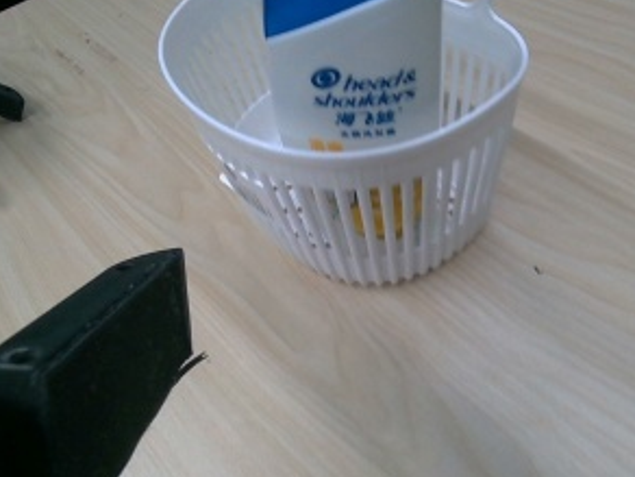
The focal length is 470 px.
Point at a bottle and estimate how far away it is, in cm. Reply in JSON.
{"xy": [351, 16], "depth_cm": 14.7}
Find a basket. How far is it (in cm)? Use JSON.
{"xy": [372, 212], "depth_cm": 18.5}
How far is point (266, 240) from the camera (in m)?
0.262
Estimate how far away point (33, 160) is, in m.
0.318
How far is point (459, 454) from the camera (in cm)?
19.2
